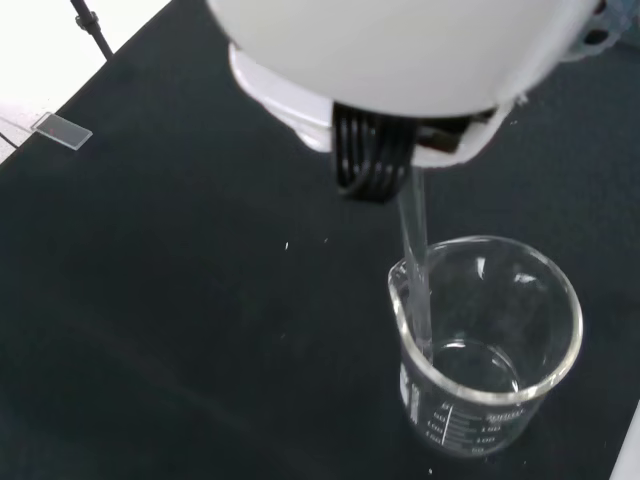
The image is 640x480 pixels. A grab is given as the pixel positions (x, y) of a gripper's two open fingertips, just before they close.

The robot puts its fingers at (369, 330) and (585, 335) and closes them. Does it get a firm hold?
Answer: Yes

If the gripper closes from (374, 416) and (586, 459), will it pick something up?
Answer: No

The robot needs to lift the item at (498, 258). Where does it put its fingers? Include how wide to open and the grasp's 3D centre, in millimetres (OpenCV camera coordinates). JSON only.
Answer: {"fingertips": [[366, 309], [586, 372]], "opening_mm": 90, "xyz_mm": [61, 41, 253]}

